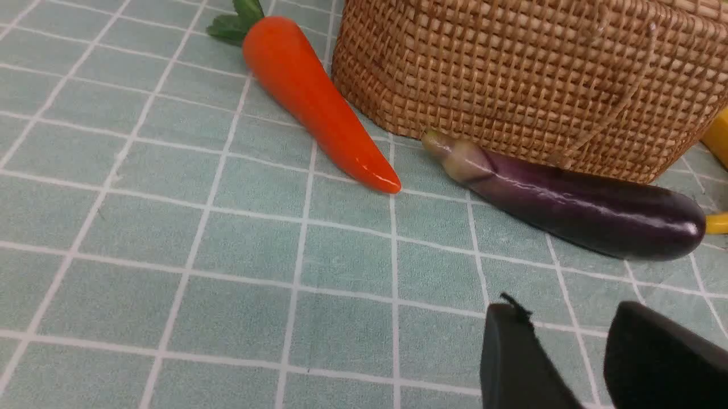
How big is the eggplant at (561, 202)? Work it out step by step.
Physical size ≈ 15.3 cm
Opposite edges: (449, 175), (703, 238)
Size in the image = √((703 - 449)² + (238 - 175)²) = 262 px
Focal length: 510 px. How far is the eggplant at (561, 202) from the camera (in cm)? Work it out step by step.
Distance from the camera = focal length · physical size / size in the image = 510 · 15.3 / 262 = 29.8 cm
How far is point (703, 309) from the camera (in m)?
0.317
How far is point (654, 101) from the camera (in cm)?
30.3
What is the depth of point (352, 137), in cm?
30.6
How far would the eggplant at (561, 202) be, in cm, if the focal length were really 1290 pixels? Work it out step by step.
Distance from the camera = focal length · physical size / size in the image = 1290 · 15.3 / 262 = 75.3 cm
